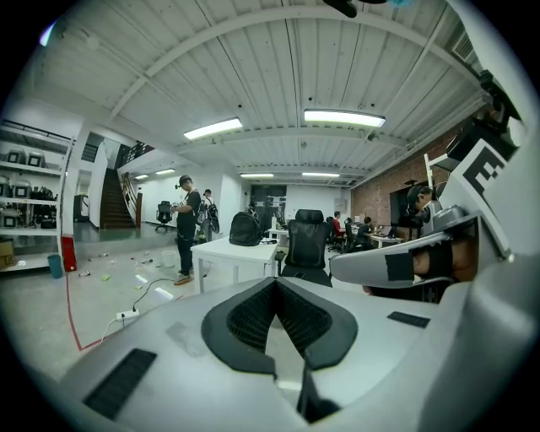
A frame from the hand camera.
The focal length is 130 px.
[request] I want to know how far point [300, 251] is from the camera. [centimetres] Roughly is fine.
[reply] about 148 cm
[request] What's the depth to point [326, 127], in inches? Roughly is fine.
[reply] about 84 in
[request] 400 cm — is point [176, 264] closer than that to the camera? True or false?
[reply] true
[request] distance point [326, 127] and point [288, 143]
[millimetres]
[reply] about 1018 mm
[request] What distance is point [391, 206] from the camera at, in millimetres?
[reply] about 2107 mm
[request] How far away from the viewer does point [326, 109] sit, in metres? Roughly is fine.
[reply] about 1.37 m
